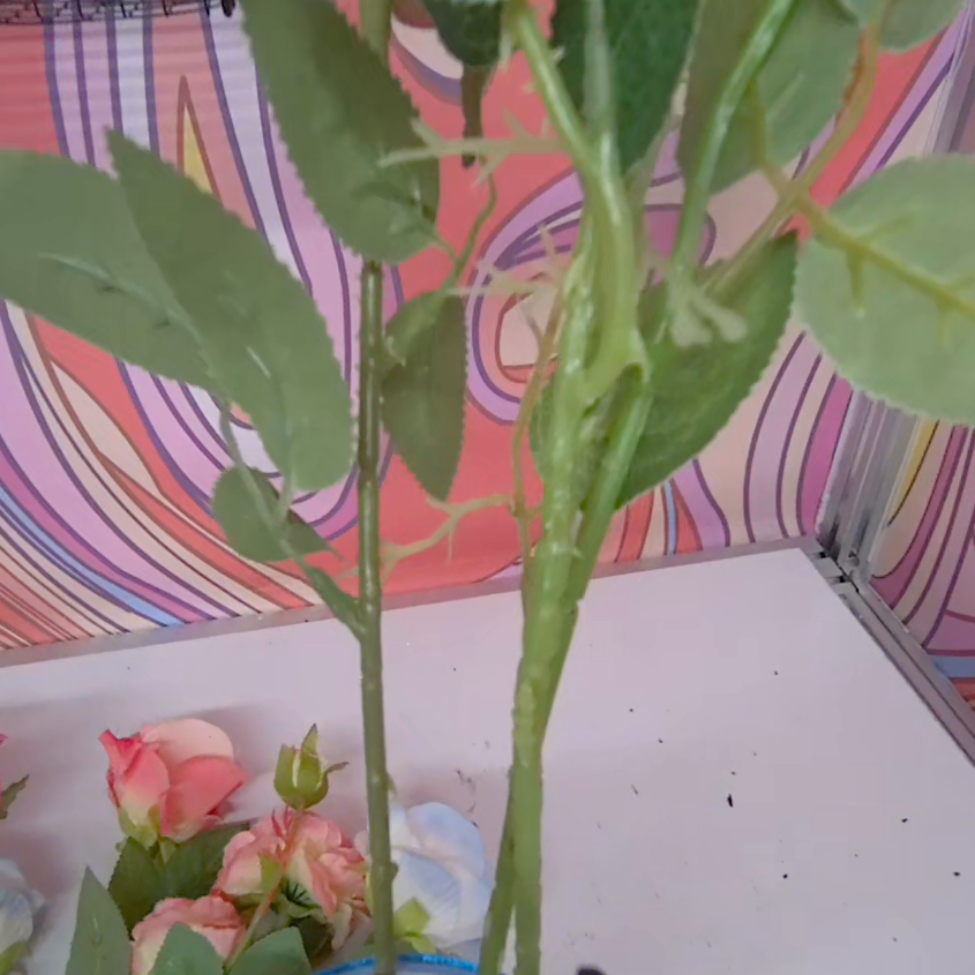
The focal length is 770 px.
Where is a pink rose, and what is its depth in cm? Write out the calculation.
Pixel: (173, 769)
Edges: (110, 792), (241, 771)
Span in the image = sqrt((241 - 110)^2 + (792 - 771)^2) = 133 px
Physical span: about 6.7 cm
Distance from the camera = focal length * physical span / span in the image = 770 * 6.7 / 133 = 38.8 cm
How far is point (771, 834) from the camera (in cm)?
43.4
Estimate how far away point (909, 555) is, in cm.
60.4
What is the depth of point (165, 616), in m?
0.60
